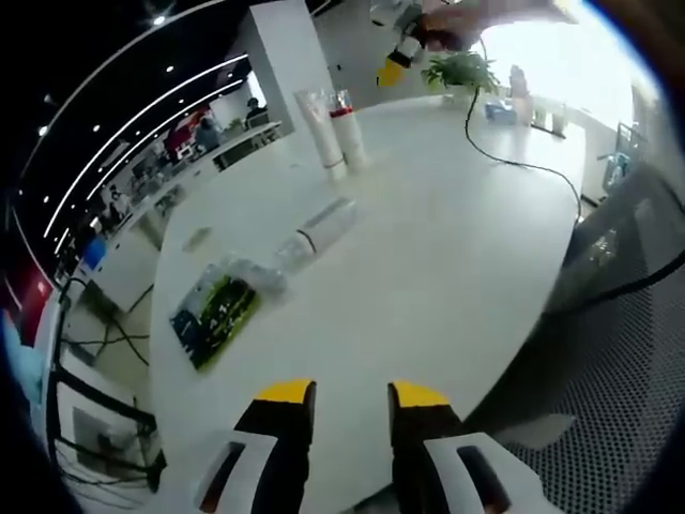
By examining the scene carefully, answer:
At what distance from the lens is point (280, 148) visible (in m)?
0.744

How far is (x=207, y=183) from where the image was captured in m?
0.789

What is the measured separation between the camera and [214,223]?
1.438 ft

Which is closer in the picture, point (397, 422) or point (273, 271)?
point (397, 422)

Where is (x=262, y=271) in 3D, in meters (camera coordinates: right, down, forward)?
(-0.098, -0.009, 0.233)

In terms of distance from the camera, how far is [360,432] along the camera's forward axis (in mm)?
139

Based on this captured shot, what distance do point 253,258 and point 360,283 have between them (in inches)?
6.72

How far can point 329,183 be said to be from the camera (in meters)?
0.392

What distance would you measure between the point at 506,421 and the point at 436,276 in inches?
5.78

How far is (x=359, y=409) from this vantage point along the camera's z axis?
5.91 inches

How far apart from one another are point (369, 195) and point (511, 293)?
0.242 meters

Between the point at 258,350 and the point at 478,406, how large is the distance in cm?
20.1

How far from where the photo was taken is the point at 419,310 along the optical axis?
0.192 metres

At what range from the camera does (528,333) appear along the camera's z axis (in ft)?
0.483

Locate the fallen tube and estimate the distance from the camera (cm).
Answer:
[324, 224], 26.8 cm

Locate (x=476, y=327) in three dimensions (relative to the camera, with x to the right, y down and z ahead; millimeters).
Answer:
(104, 40, 167)

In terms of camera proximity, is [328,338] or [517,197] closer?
[328,338]

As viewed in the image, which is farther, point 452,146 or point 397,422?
point 452,146
